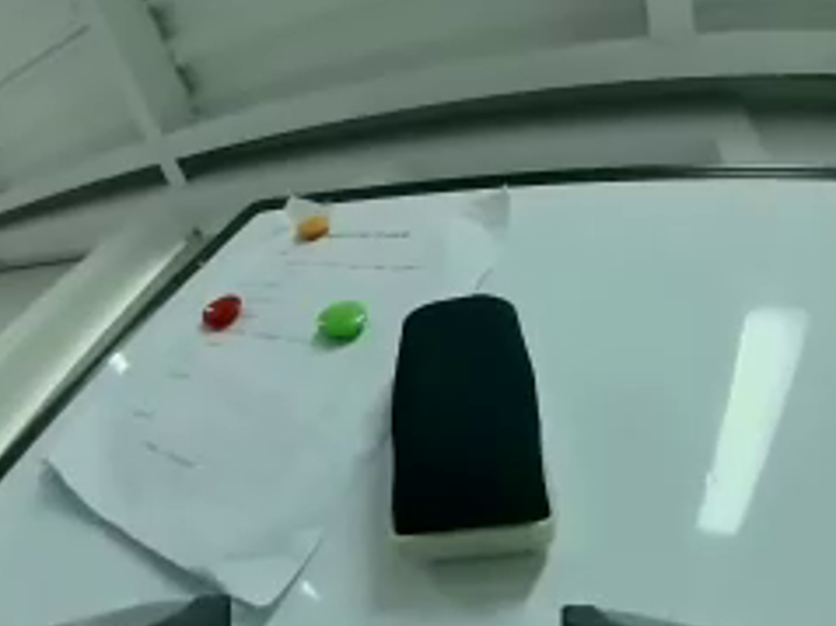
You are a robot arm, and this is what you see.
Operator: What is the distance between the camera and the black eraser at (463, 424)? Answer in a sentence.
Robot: The black eraser at (463, 424) lies at roughly 0.179 m from the camera.
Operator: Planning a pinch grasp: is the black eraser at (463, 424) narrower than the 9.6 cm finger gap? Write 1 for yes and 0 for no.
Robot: 1
